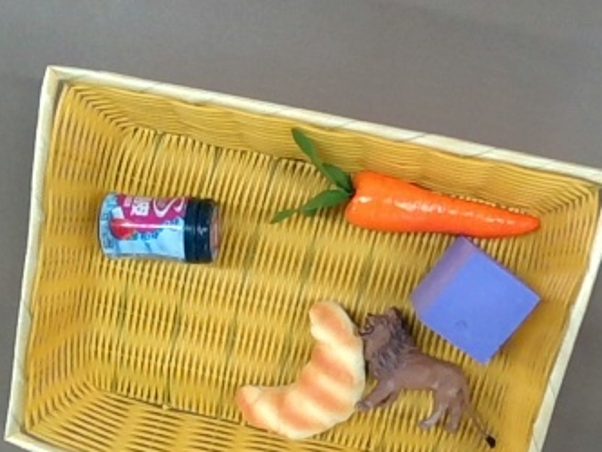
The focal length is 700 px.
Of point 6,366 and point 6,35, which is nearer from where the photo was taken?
point 6,35

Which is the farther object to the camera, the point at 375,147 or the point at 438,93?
the point at 438,93

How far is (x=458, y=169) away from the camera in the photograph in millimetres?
478

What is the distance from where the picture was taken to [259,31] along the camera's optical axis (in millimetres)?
522

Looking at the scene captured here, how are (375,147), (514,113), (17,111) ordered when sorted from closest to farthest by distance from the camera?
(375,147), (514,113), (17,111)

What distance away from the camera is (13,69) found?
54.5cm

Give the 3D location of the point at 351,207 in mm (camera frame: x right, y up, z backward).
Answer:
(36, 13, -495)

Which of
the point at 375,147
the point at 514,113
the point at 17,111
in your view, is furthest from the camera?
the point at 17,111

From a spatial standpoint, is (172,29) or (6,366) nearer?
(172,29)

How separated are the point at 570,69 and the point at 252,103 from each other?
0.231 meters

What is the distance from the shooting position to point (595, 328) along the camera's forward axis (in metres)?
0.525

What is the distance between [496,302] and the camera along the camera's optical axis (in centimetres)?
47.1

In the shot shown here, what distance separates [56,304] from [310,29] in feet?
0.905

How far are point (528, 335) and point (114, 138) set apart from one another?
1.115 feet

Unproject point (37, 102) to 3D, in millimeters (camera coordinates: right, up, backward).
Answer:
(-198, 93, -547)

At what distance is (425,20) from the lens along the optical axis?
50.9 cm

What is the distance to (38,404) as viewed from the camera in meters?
0.534

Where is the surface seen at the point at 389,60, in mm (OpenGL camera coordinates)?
(65, 119, -515)

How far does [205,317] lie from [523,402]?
0.252 metres

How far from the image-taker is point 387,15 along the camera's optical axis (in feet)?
1.677

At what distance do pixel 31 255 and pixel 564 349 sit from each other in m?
0.376

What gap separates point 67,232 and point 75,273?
37 millimetres

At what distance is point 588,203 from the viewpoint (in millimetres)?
469
